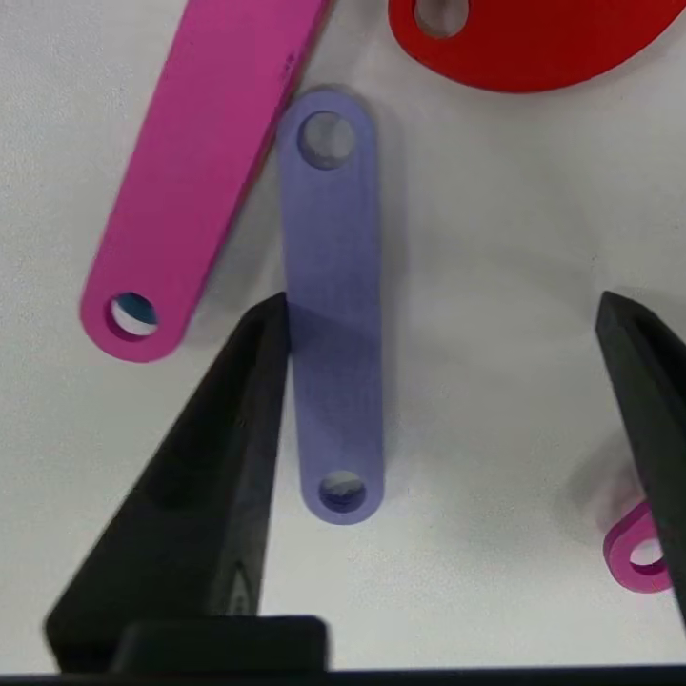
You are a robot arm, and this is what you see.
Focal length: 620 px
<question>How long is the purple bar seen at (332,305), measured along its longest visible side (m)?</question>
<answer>0.090</answer>
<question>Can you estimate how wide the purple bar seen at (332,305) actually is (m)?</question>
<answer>0.018</answer>
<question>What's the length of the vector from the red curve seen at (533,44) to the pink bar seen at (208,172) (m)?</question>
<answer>0.061</answer>
